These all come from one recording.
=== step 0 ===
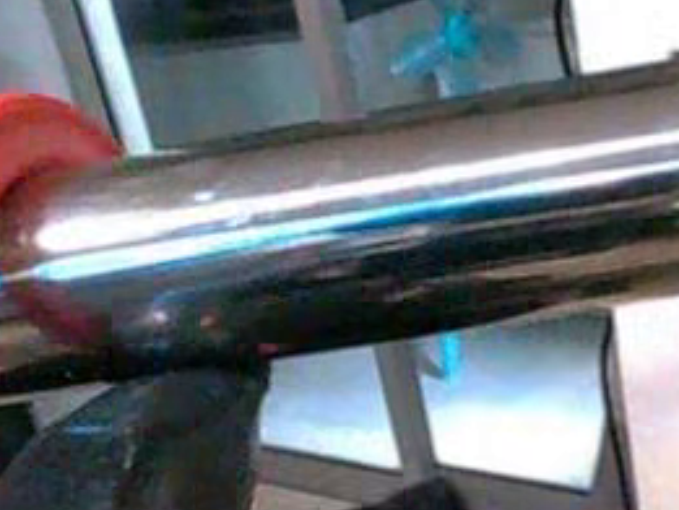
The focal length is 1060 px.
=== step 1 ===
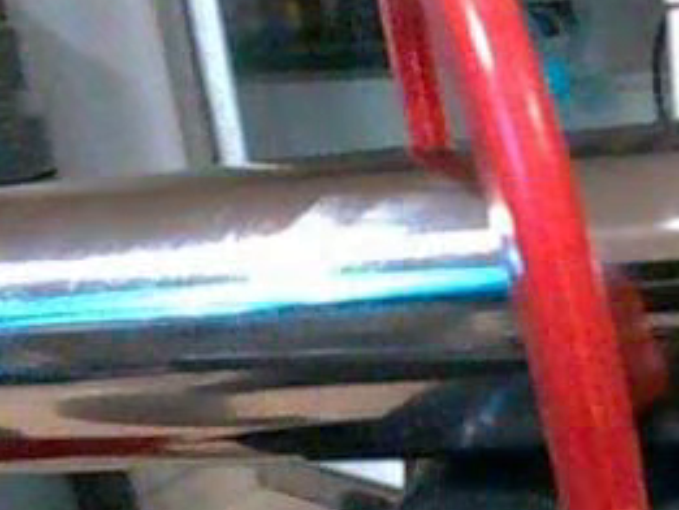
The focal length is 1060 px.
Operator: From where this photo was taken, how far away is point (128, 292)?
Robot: ~3 in
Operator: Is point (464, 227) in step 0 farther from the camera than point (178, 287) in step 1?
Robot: yes
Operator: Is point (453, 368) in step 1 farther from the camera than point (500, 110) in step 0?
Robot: no
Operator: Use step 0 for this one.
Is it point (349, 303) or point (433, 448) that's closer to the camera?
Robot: point (349, 303)
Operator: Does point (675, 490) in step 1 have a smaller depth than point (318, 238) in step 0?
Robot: yes
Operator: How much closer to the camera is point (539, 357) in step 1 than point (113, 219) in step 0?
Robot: 2 in
